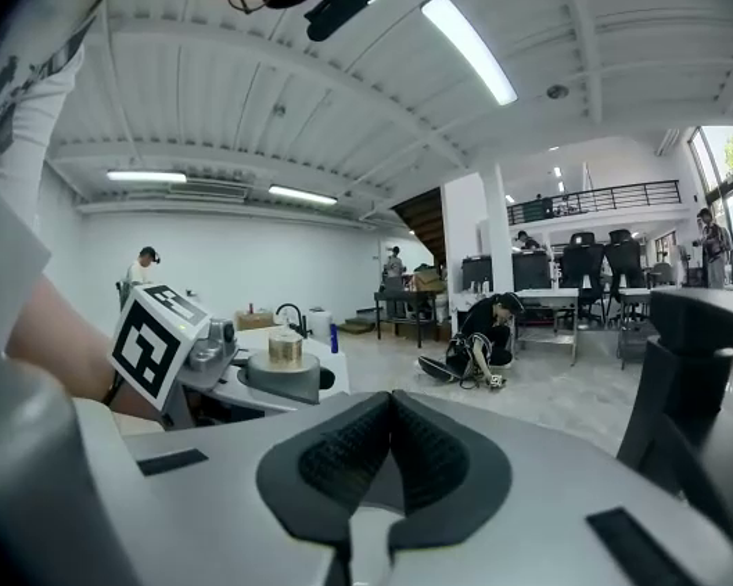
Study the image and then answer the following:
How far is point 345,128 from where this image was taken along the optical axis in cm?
236.5

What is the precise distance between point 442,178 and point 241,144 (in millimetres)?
3225

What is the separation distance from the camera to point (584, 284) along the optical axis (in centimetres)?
186.2

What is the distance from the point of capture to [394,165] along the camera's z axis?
3.279 m

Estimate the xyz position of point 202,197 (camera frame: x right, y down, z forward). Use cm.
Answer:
(-306.8, -171.5, 323.7)

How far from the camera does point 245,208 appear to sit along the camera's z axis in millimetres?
3885

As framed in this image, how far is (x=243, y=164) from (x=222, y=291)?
8.598ft

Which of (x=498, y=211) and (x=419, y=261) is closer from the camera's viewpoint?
(x=498, y=211)

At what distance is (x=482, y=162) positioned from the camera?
8.604ft

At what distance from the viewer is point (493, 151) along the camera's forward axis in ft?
8.096

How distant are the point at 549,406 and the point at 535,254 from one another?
211.4cm

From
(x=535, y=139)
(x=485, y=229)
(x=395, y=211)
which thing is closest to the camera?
(x=535, y=139)

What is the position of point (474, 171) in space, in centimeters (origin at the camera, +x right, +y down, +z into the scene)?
(170.0, -196.8, 281.2)

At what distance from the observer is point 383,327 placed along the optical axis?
482.3 cm

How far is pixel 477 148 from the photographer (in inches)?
104.07

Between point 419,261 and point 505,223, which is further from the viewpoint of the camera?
point 419,261

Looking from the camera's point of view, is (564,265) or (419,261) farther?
(419,261)

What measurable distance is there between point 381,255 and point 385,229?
0.730m

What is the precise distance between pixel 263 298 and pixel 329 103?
3.946 m

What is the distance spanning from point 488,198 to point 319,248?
13.015 feet

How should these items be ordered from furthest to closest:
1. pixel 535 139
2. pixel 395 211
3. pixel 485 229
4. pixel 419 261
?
pixel 419 261, pixel 395 211, pixel 485 229, pixel 535 139

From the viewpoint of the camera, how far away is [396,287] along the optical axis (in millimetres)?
4276

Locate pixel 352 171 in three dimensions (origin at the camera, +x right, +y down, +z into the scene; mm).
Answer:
(-288, -2199, 3495)
